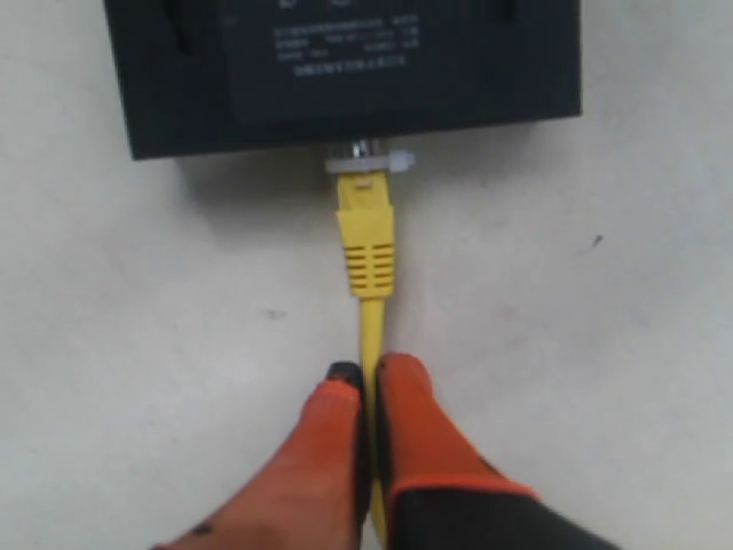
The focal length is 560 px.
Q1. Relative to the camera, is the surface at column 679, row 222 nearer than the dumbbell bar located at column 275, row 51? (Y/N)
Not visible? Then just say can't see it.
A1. can't see it

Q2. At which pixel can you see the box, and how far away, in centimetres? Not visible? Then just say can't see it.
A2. column 345, row 69, 10.3cm

